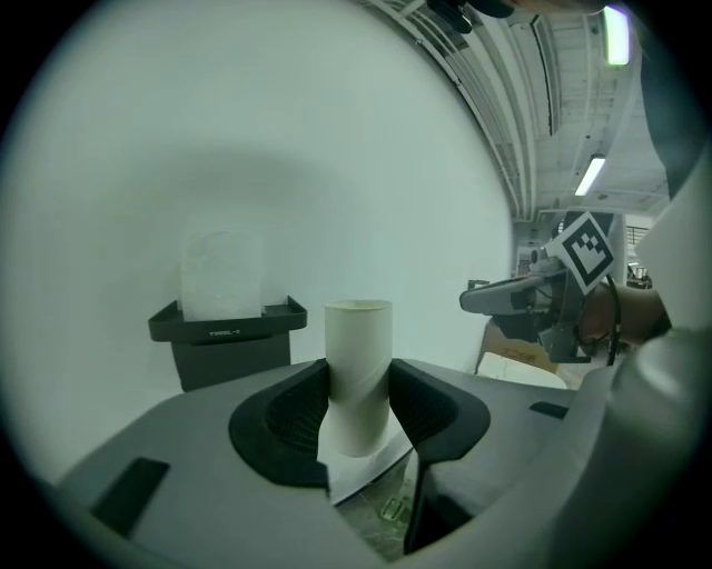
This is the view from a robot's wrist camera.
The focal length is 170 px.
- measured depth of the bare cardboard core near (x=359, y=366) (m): 0.085
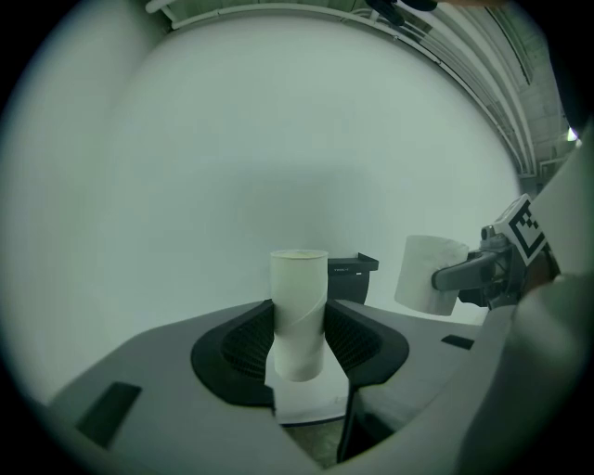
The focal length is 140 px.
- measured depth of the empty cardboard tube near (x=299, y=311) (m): 0.085
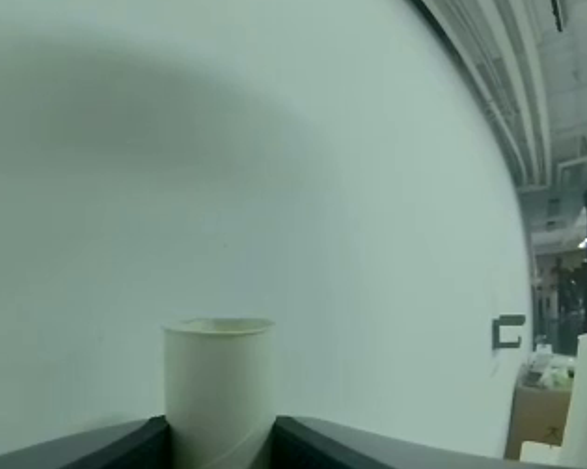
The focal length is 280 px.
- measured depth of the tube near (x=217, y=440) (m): 0.071
